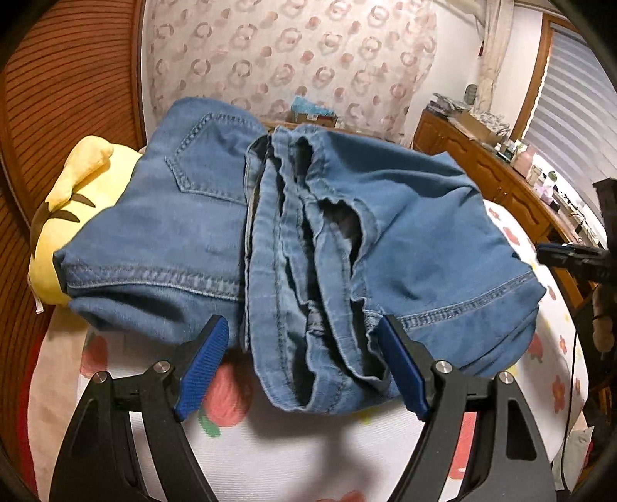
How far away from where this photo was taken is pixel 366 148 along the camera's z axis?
183mm

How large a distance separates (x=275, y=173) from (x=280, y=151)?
0.018 metres

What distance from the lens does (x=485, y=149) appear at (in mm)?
1091

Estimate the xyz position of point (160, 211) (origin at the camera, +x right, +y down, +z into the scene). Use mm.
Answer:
(-88, -30, 128)

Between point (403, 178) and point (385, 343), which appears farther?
point (403, 178)

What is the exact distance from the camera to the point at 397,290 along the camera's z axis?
13.5 cm

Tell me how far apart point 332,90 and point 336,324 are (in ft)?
6.115

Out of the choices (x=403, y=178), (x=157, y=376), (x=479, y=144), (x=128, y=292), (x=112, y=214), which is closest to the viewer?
(x=157, y=376)

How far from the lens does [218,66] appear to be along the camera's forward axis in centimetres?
118.6

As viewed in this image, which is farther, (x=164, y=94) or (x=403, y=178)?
(x=164, y=94)

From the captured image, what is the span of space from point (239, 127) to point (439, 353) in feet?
0.863

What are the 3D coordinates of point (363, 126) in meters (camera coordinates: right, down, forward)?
(0.490, -1.057, 1.655)

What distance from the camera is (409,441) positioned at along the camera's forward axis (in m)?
0.102

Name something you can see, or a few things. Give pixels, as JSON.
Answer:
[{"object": "yellow plush toy", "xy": [73, 200]}]

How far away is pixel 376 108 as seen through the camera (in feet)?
5.057

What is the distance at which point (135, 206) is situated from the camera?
128 millimetres

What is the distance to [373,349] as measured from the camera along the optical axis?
0.339 feet

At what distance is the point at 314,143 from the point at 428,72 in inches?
80.65
